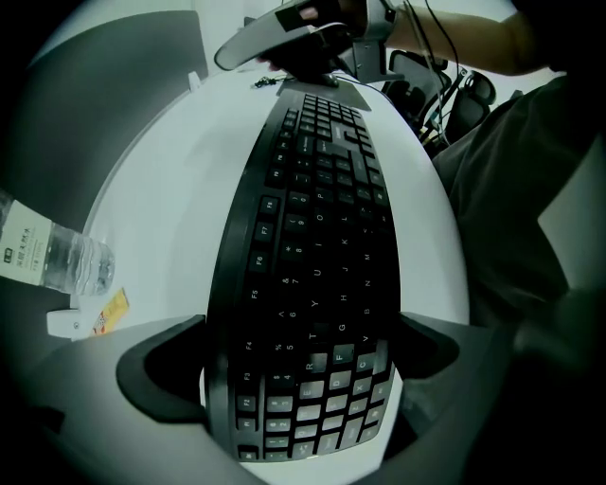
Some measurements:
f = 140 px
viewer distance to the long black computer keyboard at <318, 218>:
0.119 m
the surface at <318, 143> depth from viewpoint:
0.138 m
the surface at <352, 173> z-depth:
0.135 m
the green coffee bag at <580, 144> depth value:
no green coffee bag visible
